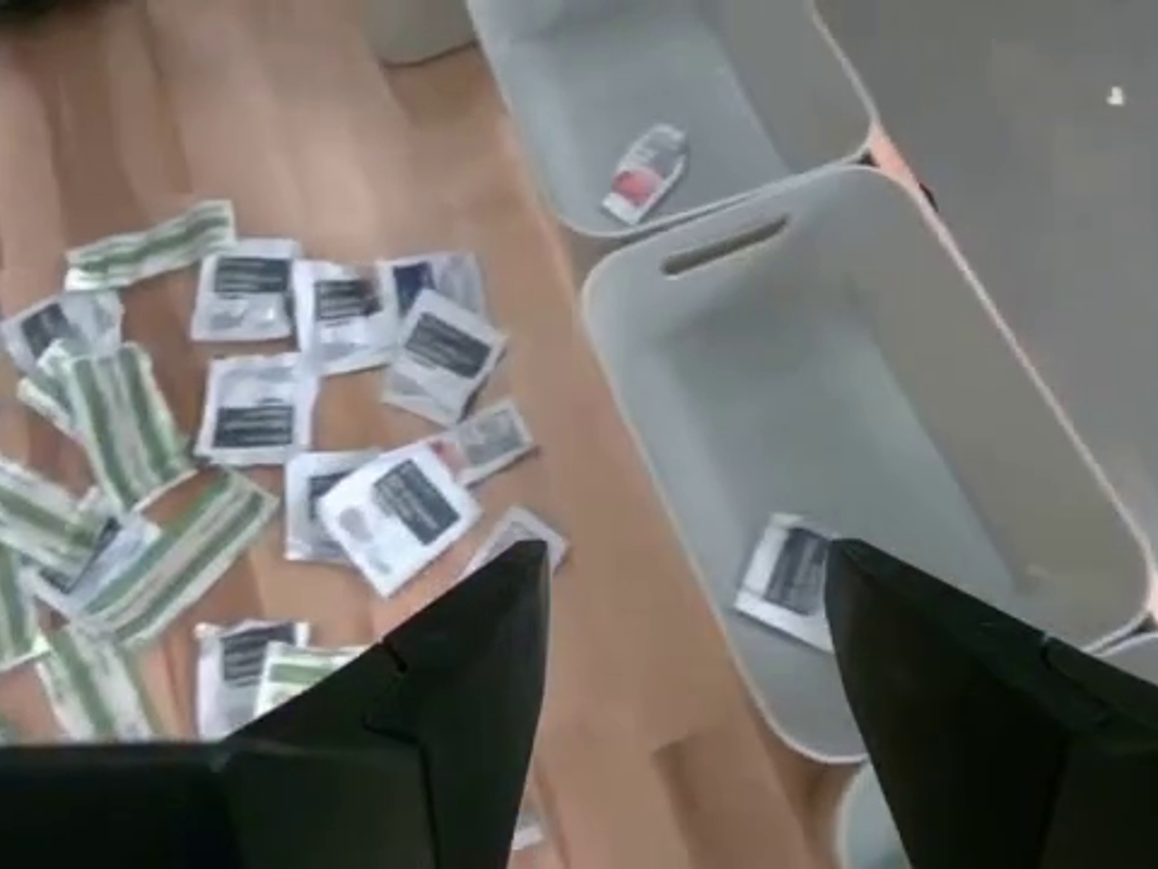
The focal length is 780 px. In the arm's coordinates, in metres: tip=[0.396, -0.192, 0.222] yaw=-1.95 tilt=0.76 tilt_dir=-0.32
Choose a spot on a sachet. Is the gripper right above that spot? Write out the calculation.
Sachet: pixel (787, 575)
Where the gripper would land: (680, 697)
Gap right in the image ≈ 0.046 m
Gap up in the image ≈ 0.049 m
Image right, in the arm's axes = (cos(yaw), sin(yaw)) = (cos(-1.95), sin(-1.95)) = (-0.370, -0.929)
Image up, in the arm's axes = (-sin(yaw), cos(yaw)) = (0.929, -0.370)
Move = gap right · image right + gap up · image up = 0.046 · (-0.370, -0.929) + 0.049 · (0.929, -0.370) = (0.029, -0.061) m
Goal = tip + move = (0.396, -0.192) + (0.029, -0.061) = (0.425, -0.253) m
Distance to move = √(0.029² + (-0.061)²) = 0.068 m
Lined up (within 0.02 m)? 0.068 ≥ 0.02, so no
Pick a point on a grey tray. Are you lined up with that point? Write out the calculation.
Grey tray: pixel (898, 413)
Where the gripper would land: (680, 697)
Gap right in the image ≈ 0.101 m
Gap up in the image ≈ 0.122 m
Image right, in the arm's axes = (cos(yaw), sin(yaw)) = (cos(-1.95), sin(-1.95)) = (-0.370, -0.929)
Image up, in the arm's axes = (-sin(yaw), cos(yaw)) = (0.929, -0.370)
Move = gap right · image right + gap up · image up = 0.101 · (-0.370, -0.929) + 0.122 · (0.929, -0.370) = (0.076, -0.139) m
Goal = tip + move = (0.396, -0.192) + (0.076, -0.139) = (0.472, -0.331) m
Distance to move = √(0.076² + (-0.139)²) = 0.158 m
Lined up (within 0.02 m)? 0.158 ≥ 0.02, so no
